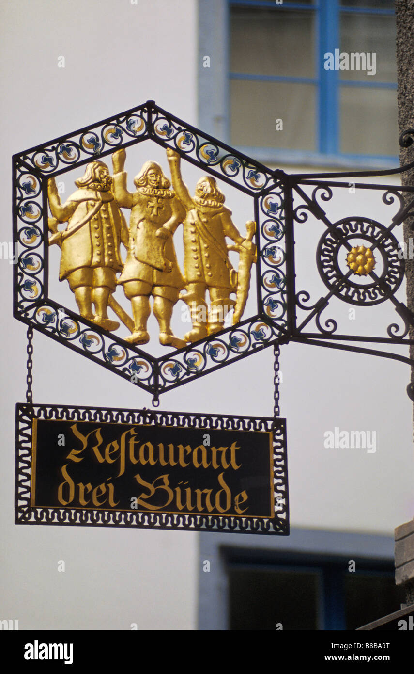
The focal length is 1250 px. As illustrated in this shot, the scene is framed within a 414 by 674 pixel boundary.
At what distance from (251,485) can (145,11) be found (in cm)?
468

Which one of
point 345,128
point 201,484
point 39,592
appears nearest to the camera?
point 201,484

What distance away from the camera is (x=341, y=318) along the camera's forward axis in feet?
26.7

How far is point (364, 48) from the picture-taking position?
891 cm

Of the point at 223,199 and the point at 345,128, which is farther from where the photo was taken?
the point at 345,128

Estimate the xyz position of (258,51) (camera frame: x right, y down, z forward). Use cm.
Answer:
(36, -202, 881)

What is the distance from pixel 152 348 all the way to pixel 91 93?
177 centimetres

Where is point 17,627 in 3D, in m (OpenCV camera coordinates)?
(-1.09, 1.67, 7.15)

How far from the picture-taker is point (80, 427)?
15.5ft

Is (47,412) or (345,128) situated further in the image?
(345,128)

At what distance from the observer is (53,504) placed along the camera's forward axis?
182 inches

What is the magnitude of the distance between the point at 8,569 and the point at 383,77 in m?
4.38

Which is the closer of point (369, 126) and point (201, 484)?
point (201, 484)

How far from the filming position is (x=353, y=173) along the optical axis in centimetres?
491

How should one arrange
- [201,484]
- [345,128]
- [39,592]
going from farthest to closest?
[345,128]
[39,592]
[201,484]

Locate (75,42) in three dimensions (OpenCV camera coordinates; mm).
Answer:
(-882, -1977, 8375)

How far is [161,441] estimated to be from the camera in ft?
15.6

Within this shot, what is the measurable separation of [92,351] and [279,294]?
0.79m

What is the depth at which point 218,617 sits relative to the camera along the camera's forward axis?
293 inches

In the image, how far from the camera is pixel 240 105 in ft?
28.3

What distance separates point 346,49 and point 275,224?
4.28 metres

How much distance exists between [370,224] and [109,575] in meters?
3.31

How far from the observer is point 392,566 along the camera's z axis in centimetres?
781
